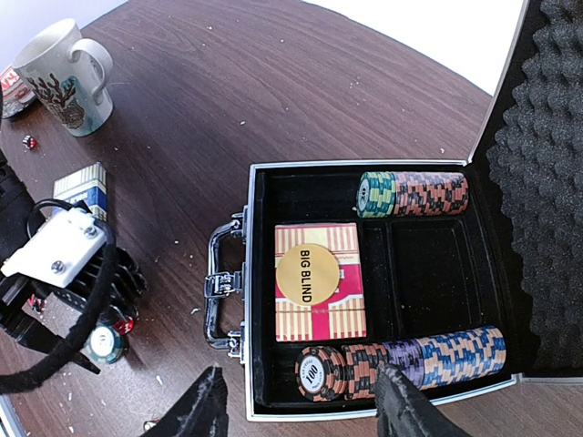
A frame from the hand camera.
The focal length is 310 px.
(1) What is the depth value of the spot at pixel (138, 248)? No need to be exact. Answer in a sentence.
Solution: The camera sees the spot at pixel (138, 248) at a depth of 268 mm.
(2) Let me know the depth of the spot at pixel (186, 172). No need to be exact. Answer in a sentence.
Solution: The depth at the spot at pixel (186, 172) is 305 mm.
(3) Checking: how far is the spot at pixel (294, 96) from my camera right now? No need to be exact. Answer in a sentence.
Solution: Seen from the camera, the spot at pixel (294, 96) lies at a depth of 351 mm.
(4) Could you estimate how far the spot at pixel (265, 40) is from the camera? No need to be exact. Answer in a sentence.
Solution: The spot at pixel (265, 40) is at a depth of 413 mm.
(5) What's the camera depth reading for the spot at pixel (476, 259)? No need to be exact. Answer in a sentence.
Solution: The z-distance from the camera to the spot at pixel (476, 259) is 228 mm.
(6) From this vantage point, how far off is the spot at pixel (293, 376)? No need to be exact. Answer in a sentence.
Solution: The camera is separated from the spot at pixel (293, 376) by 210 mm.
(7) Estimate the true distance between the spot at pixel (293, 376) and the spot at pixel (476, 259). No need to be exact. Answer in a sentence.
Solution: The straight-line distance between the spot at pixel (293, 376) and the spot at pixel (476, 259) is 175 mm.
(8) The spot at pixel (493, 381) is less than 300 mm from camera, true? Write 1 for yes and 0 for no.
Solution: 1
